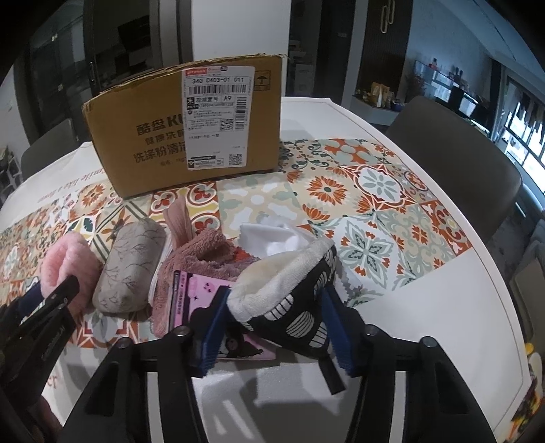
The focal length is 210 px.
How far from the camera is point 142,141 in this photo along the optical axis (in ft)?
0.605

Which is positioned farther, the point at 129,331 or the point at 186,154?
the point at 186,154

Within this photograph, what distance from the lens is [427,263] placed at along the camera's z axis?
192mm

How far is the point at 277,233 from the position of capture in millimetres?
186

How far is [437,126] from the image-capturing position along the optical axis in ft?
1.040

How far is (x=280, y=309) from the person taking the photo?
9.1cm

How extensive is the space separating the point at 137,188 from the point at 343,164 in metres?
0.300

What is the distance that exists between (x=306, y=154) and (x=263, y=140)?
0.102 metres

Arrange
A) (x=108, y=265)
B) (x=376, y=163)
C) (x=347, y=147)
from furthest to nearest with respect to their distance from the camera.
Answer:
(x=347, y=147), (x=376, y=163), (x=108, y=265)

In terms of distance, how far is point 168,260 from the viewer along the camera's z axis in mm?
147

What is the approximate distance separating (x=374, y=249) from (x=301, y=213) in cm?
8.8

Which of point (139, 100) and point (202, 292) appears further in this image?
point (139, 100)

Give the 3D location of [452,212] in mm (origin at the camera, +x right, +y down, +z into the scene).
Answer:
(285, -36, 248)

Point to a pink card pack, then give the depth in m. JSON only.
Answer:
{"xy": [201, 293], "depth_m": 0.116}

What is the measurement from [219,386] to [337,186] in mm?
256

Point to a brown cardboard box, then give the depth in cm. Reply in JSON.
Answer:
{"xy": [190, 126], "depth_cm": 19.2}

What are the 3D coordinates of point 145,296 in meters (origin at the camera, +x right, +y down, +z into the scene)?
(-0.105, 0.050, 0.142)

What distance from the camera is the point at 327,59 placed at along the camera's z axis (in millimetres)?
2191

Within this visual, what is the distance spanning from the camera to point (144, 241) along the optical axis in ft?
0.513
